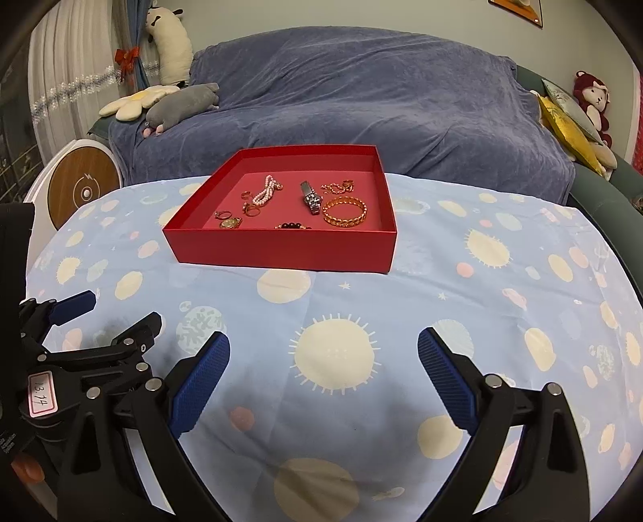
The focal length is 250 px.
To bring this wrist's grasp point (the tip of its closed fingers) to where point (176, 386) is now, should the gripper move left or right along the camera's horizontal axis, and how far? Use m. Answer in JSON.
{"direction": "left", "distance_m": 0.052}

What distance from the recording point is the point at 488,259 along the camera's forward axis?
0.797 ft

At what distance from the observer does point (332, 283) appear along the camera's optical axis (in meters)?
0.230

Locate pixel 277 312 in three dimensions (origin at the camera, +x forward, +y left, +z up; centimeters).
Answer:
(20.9, 3.8, -4.5)

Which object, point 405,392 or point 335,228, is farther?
point 335,228

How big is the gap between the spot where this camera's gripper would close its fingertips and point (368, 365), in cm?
6.7

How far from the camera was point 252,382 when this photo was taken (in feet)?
0.529

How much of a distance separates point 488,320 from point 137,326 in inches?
11.08

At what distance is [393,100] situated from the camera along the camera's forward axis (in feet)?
3.015

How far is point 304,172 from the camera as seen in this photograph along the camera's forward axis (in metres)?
0.407

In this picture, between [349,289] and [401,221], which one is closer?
[349,289]

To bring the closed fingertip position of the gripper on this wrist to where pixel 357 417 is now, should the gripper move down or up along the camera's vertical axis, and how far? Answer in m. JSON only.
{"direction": "down", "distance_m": 0.069}

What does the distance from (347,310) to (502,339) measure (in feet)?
0.486

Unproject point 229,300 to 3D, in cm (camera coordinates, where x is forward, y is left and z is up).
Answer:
(21.8, 8.7, -3.8)

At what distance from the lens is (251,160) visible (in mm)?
405

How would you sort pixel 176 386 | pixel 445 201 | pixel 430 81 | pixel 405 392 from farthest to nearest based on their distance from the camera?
pixel 430 81 > pixel 445 201 > pixel 405 392 > pixel 176 386

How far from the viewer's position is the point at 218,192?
340 millimetres

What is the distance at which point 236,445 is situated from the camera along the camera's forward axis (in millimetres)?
125

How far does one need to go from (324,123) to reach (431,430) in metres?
0.866

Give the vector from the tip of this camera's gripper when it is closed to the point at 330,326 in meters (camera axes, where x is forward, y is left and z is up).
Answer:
(0.068, -0.006, -0.017)

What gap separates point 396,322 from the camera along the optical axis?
0.196 meters

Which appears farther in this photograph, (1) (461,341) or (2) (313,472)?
(1) (461,341)

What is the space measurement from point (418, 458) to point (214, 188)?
0.388m

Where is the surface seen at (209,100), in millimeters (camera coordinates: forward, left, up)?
(1040, 609, 868)

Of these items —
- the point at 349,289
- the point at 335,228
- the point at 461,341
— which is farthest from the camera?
the point at 335,228

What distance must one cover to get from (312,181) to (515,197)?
1.270 feet

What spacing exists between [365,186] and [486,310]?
25.0 cm
